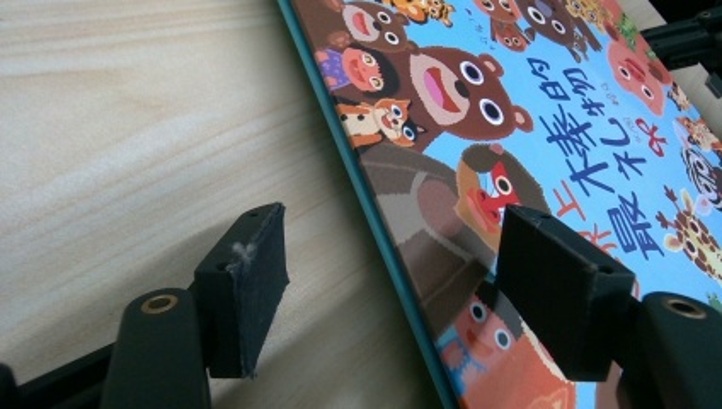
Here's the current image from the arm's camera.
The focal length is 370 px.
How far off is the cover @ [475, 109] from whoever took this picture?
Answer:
142mm, roughly.
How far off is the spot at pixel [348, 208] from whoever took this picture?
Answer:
131mm, roughly.
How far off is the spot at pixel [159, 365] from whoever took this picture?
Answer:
48mm, roughly.
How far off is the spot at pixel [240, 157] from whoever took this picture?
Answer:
120mm, roughly.
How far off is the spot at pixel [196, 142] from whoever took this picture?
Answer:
116mm, roughly.
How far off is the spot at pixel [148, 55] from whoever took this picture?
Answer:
120mm, roughly.
